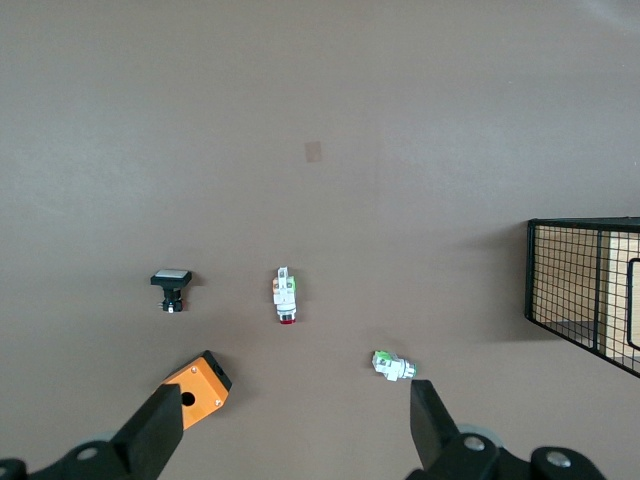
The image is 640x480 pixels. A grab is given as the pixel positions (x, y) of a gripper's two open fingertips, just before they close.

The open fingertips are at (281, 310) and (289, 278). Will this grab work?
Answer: No

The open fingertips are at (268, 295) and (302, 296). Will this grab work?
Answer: Yes

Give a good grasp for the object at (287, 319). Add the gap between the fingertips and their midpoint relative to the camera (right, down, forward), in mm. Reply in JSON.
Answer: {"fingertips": [[268, 295], [301, 293]], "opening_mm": 50, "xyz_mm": [-57, 76, 588]}

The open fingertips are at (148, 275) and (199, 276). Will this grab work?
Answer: Yes

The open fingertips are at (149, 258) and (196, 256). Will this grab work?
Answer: No

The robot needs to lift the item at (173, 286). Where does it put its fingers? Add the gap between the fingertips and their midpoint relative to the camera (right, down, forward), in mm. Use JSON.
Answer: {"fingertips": [[148, 281], [199, 284]], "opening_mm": 78, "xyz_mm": [-225, 58, 584]}

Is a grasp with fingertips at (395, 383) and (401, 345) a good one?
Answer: Yes

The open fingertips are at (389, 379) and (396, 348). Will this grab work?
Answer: Yes

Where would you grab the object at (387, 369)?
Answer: [[376, 375], [417, 357]]

